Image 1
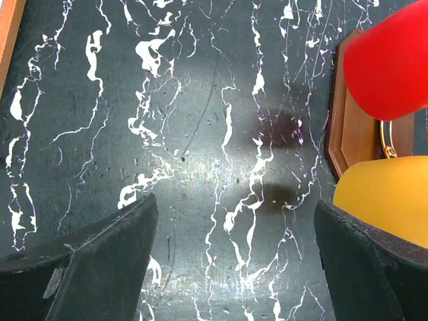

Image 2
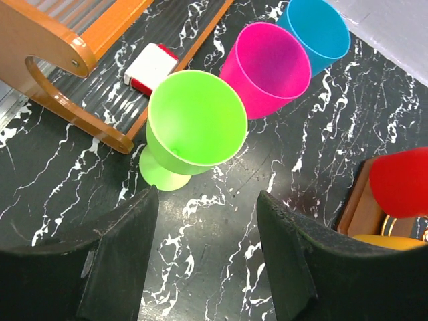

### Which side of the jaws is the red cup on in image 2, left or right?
right

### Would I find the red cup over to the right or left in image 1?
right

